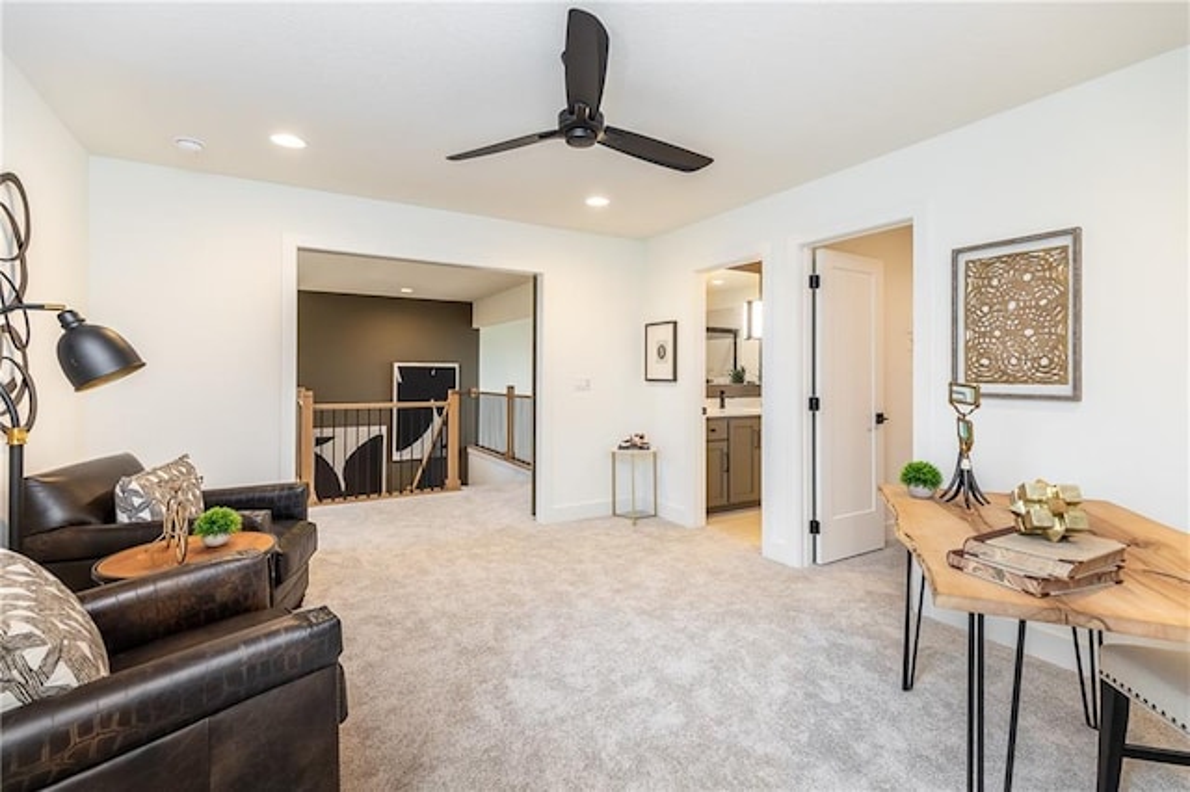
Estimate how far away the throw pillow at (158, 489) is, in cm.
241.0
